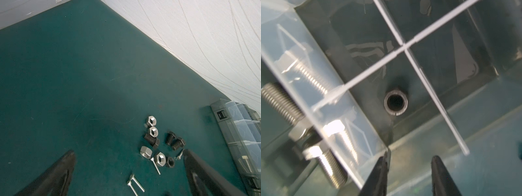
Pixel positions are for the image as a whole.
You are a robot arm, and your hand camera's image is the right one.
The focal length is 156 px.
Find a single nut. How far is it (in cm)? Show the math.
Pixel: (396, 103)
Opposite edges: (396, 89), (396, 115)
Apparent size = 115 - 89 = 26 px
Physical size: about 2.1 cm
Depth = focal length * physical size / apparent size = 156 * 2.1 / 26 = 12.6 cm
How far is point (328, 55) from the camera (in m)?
0.136
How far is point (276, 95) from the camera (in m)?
0.127
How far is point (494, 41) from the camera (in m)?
0.128
